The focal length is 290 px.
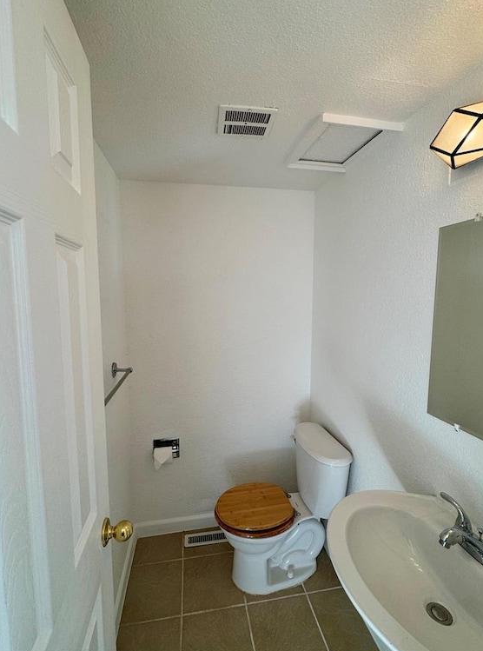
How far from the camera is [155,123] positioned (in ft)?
3.79

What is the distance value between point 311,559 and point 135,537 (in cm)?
111

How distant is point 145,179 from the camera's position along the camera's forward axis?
5.53ft

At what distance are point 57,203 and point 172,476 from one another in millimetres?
1853

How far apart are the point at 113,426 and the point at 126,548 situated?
815mm

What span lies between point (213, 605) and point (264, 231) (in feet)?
6.96

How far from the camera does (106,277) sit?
138 cm

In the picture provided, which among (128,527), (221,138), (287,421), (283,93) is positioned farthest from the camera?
(287,421)

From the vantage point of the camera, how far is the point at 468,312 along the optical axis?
0.92 meters

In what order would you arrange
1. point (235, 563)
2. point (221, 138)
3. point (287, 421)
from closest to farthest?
1. point (221, 138)
2. point (235, 563)
3. point (287, 421)

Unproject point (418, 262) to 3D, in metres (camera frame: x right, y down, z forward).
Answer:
(0.67, -0.24, 1.10)

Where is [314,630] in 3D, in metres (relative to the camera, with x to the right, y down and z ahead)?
(0.34, 1.45, 1.35)

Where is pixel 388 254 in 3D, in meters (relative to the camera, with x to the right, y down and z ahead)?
(0.63, -0.31, 1.25)

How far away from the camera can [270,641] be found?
51.2 inches

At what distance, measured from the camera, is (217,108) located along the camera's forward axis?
1.07m

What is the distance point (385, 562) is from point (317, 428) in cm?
89

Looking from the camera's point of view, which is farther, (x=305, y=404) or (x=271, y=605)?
(x=305, y=404)

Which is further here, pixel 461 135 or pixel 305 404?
pixel 305 404

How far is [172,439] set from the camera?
6.13 ft

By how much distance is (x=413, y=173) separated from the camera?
1.11 m

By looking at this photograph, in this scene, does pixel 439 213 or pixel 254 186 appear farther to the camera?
pixel 254 186

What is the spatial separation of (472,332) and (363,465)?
33.5 inches

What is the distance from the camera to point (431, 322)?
1057 millimetres
